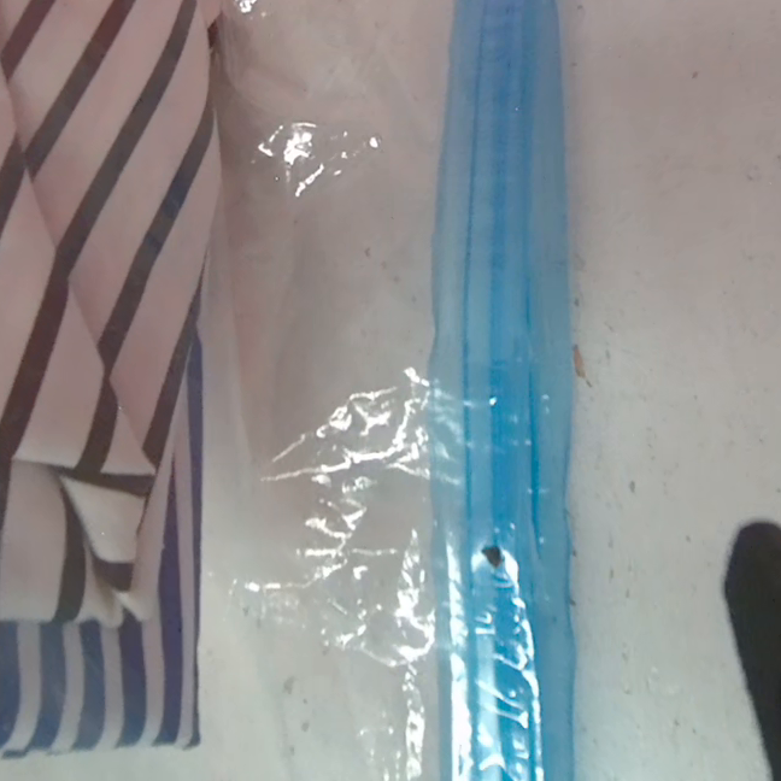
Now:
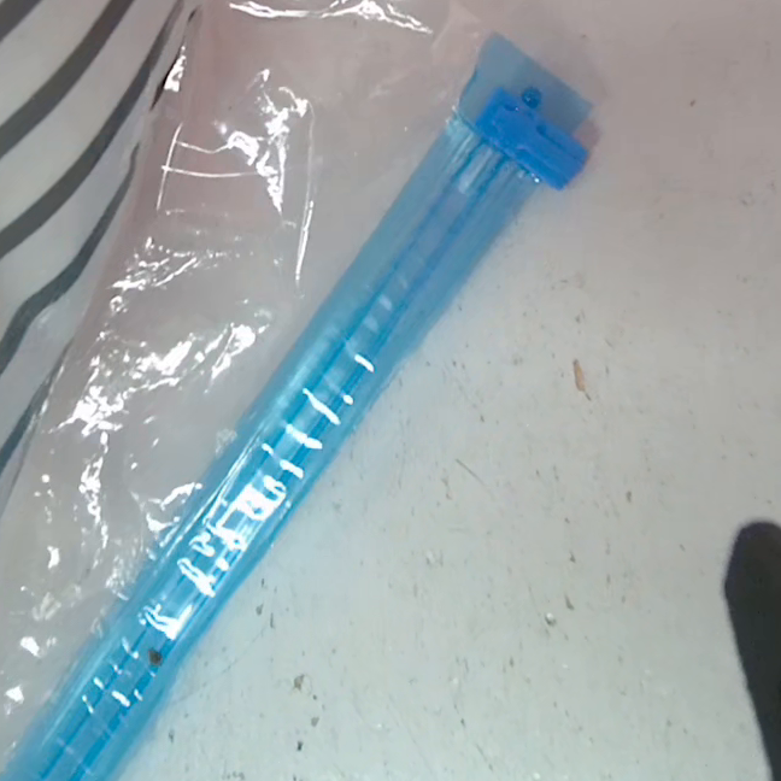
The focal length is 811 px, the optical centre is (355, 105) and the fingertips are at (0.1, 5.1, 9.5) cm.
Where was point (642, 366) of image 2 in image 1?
[645, 351]
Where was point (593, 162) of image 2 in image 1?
[590, 138]
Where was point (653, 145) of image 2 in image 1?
[654, 118]
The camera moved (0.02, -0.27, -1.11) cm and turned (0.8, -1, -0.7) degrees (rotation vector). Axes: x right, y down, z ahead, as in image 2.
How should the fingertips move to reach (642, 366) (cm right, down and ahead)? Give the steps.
In image 1: (645, 351)
Lens distortion: small
Without the rotation = (645, 351) rotated by (-0.8, 1, 0.7) degrees = (659, 369)
Disparity in x = 659 − 642 = 17 px
Pixels from centre = 659 − 355 = 304 px
Depth = (focal length × move right − pixels from centre × move ahead) ÷ disparity = (811 × 0.02 − 304 × (-1.11)) ÷ 17 = (16.22 − (-337.44)) ÷ 17 = 353.66 ÷ 17 = 20.8 cm
Right of the camera ≈ 7.4 cm
Down from the camera ≈ 6.3 cm
Offset = (right, down, depth) − fingertips = (7.4, 6.3, 20.8) − (0.1, 5.1, 9.5) = (7.3, 1.2, 11.3) cm
Between the fingers? no
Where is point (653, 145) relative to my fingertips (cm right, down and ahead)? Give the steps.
In image 1: (654, 118)
Lens distortion: small
Without the rotation = (654, 118) rotated by (-0.8, 1, 0.7) degrees = (670, 133)
Disparity in x = 670 − 653 = 17 px
Pixels from centre = 670 − 355 = 315 px
Depth = (focal length × move right − pixels from centre × move ahead) ÷ disparity = (811 × 0.02 − 315 × (-1.11)) ÷ 17 = (16.22 − (-349.65)) ÷ 17 = 365.87 ÷ 17 = 21.5 cm
Right of the camera = (x − centre x) × depth ÷ focal length = (653 − 355) × 21.5 ÷ 811 = 7.9 cm
Down from the camera = (y − centre y) × depth ÷ focal length = (145 − 105) × 21.5 ÷ 811 = 1.1 cm
Offset = (right, down, depth) − fingertips = (7.9, 1.1, 21.5) − (0.1, 5.1, 9.5) = (7.8, -4.0, 12.0) cm
Between the fingers? no
